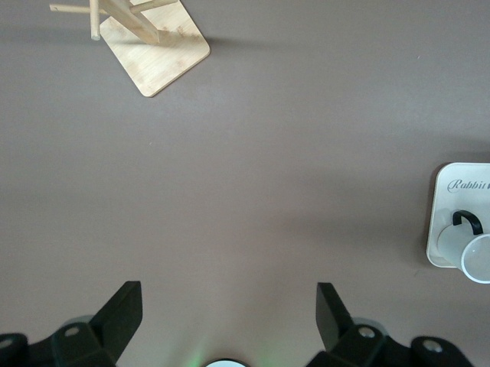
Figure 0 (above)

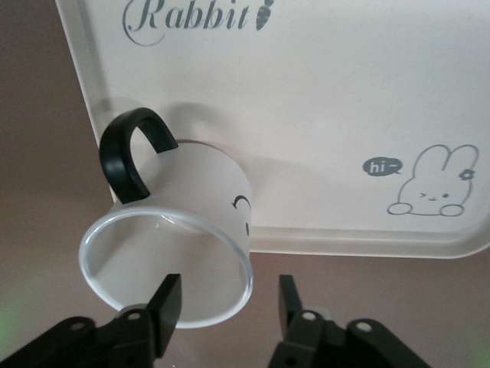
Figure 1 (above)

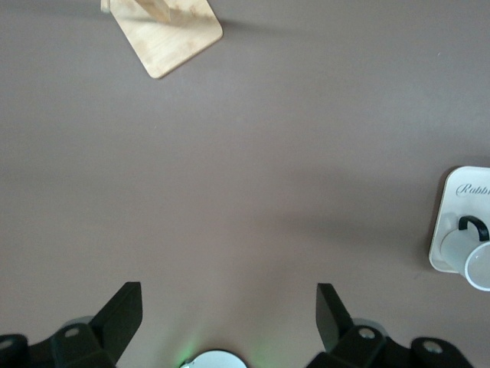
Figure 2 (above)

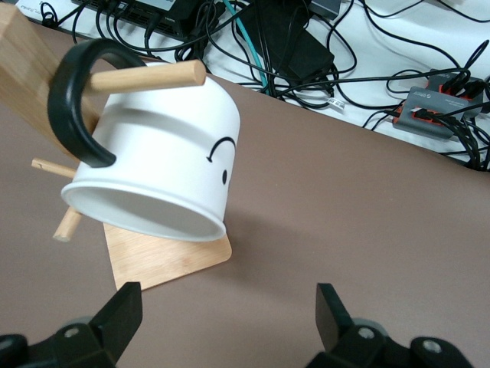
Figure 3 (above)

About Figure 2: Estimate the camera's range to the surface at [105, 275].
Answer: 66.1 centimetres
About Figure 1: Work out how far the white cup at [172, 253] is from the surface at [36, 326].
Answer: 27.3 centimetres
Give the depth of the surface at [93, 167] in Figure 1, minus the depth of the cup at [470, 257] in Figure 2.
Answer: -28.8 centimetres
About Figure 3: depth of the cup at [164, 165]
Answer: 14.7 centimetres
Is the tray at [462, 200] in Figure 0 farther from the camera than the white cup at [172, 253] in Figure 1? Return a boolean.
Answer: true
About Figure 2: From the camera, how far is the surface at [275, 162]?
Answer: 59.0 centimetres
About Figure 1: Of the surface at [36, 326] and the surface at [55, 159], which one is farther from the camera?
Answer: the surface at [36, 326]
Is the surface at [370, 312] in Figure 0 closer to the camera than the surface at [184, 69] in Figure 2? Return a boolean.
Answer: false
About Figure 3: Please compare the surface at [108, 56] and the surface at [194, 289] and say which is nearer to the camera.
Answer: the surface at [108, 56]
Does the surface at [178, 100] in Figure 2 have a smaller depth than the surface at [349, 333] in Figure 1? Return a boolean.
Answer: false
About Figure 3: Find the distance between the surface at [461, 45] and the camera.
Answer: 57.3 centimetres
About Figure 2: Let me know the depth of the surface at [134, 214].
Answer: 62.7 centimetres
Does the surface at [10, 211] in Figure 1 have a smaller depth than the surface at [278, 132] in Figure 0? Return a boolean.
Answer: true
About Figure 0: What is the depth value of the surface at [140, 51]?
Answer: 56.5 centimetres
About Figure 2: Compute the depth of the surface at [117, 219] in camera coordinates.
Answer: 63.2 centimetres
